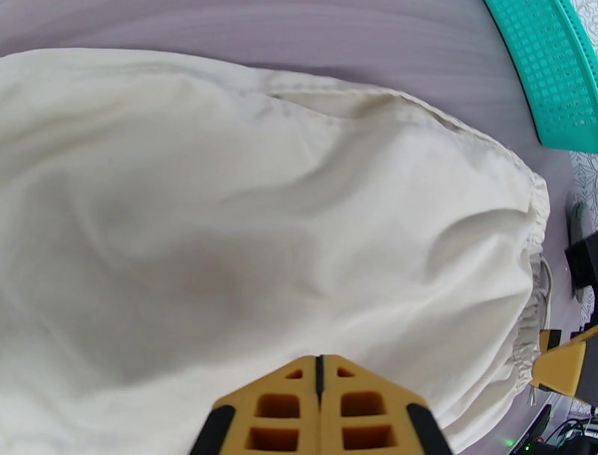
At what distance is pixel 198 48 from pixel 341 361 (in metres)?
0.15

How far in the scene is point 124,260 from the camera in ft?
0.37

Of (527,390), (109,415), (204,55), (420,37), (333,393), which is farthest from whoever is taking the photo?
(527,390)

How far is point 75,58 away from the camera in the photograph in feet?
0.33

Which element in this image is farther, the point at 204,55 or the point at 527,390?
the point at 527,390

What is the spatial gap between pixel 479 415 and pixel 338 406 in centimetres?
21.9

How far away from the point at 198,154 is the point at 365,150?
82 mm

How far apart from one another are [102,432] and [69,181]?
0.12 meters

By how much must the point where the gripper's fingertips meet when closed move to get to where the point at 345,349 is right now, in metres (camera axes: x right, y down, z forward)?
(0.017, 0.018, 0.063)

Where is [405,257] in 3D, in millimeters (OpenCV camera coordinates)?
(53, 20, 168)

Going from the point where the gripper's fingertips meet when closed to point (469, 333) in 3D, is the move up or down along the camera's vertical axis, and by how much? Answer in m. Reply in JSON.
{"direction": "down", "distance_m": 0.027}

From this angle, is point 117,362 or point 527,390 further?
point 527,390

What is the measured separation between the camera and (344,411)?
68 millimetres

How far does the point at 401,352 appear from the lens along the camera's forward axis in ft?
0.55

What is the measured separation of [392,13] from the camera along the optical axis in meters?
0.20

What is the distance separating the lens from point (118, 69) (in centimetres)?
11.3

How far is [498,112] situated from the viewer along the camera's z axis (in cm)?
25.6

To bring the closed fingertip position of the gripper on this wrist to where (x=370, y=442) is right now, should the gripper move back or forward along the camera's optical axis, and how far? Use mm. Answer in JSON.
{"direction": "back", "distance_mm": 31}

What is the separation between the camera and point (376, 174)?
0.505 ft

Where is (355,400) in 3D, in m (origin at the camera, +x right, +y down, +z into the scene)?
(0.012, 0.045, 0.069)

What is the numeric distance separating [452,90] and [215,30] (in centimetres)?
18.6

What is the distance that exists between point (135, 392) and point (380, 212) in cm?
14.8

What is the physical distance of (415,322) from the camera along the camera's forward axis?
17.2 centimetres

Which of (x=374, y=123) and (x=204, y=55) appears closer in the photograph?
(x=204, y=55)

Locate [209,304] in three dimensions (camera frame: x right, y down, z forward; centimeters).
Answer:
(-4.3, 3.5, 12.7)

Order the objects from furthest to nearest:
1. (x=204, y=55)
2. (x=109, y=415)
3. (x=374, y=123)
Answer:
(x=374, y=123) → (x=204, y=55) → (x=109, y=415)

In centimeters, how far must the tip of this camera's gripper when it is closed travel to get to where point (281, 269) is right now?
6.0
